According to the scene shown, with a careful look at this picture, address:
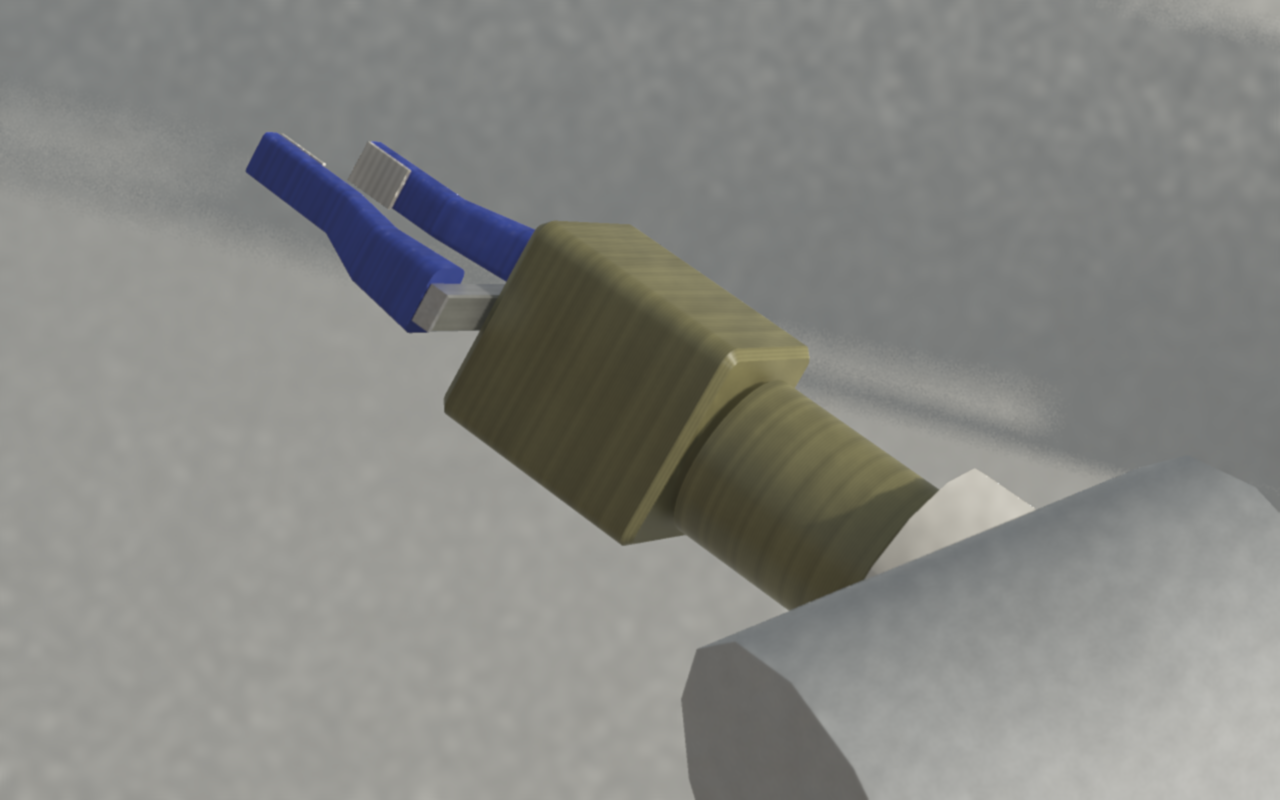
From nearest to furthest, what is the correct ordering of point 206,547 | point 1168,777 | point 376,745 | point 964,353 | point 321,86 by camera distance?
point 1168,777 → point 376,745 → point 206,547 → point 964,353 → point 321,86

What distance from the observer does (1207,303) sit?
1.16 meters

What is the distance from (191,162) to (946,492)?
64.4cm

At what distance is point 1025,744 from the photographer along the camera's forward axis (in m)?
0.42

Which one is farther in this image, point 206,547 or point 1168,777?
point 206,547

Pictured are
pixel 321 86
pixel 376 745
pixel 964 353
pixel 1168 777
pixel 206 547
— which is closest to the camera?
pixel 1168 777

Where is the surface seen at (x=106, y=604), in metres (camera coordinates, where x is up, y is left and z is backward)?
(-0.075, 0.195, -1.032)

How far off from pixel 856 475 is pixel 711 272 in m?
0.53

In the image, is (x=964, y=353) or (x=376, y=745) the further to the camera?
(x=964, y=353)

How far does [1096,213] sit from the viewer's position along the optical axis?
3.921ft

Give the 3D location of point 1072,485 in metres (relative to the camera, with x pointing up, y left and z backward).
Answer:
(-0.033, -0.166, -1.084)

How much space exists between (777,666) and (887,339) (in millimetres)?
713

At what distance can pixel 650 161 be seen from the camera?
3.981ft

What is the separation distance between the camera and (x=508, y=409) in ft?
2.20

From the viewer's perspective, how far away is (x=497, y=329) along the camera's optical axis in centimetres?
67.1

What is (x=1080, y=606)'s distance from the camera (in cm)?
43.9

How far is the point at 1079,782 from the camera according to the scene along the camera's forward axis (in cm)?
42.4

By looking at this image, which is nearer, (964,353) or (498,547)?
(498,547)

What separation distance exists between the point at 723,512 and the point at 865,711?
0.747ft

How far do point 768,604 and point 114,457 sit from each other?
25.9cm

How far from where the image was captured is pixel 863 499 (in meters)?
0.64

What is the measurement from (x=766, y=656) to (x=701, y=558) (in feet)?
2.03

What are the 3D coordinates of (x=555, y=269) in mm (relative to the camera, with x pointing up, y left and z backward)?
(31, 20, -663)
